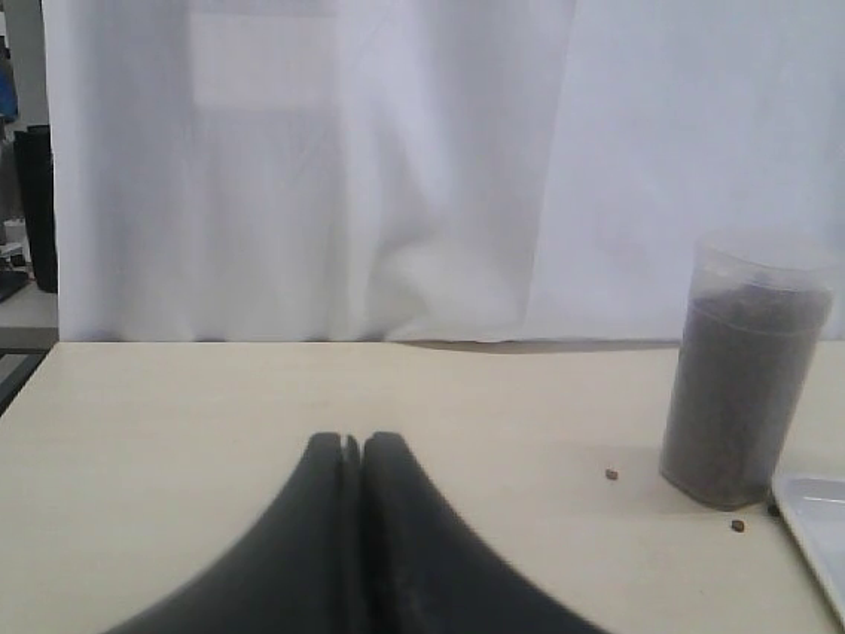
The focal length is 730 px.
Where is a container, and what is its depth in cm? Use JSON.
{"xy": [763, 289], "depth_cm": 43.8}
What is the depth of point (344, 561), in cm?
7.7
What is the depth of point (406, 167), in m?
0.675
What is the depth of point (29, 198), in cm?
89.8
